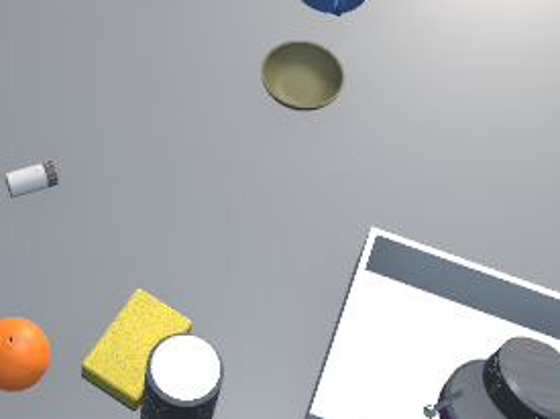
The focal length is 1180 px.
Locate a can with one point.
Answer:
[180, 389]

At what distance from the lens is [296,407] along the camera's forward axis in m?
1.13

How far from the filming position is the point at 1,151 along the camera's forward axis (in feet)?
3.99

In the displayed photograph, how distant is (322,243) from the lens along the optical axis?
1.22 metres

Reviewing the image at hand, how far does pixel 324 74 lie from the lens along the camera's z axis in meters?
1.31

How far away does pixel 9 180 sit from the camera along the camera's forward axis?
117.1 cm

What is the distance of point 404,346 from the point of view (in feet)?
3.84
